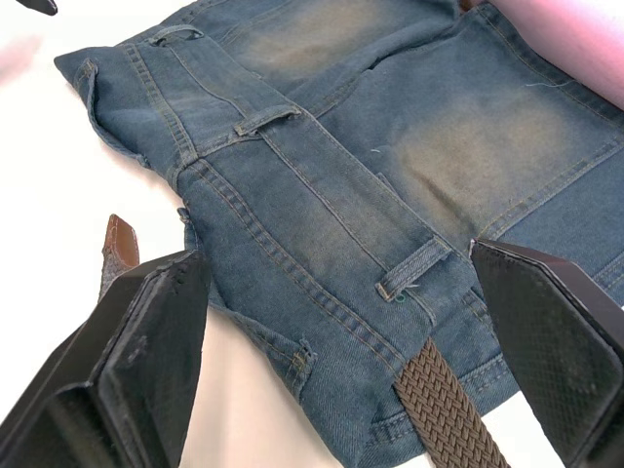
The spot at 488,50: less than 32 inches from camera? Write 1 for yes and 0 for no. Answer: 1
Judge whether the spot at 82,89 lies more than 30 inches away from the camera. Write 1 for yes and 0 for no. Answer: 0
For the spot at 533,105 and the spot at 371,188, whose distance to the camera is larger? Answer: spot at 533,105
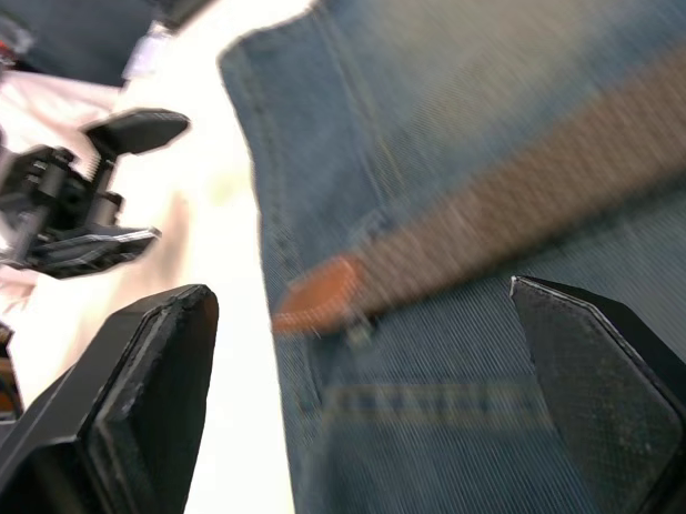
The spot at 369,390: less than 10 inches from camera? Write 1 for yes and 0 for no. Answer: 1
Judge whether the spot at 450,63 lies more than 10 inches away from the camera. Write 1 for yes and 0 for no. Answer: 0
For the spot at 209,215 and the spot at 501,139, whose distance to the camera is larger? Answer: spot at 209,215
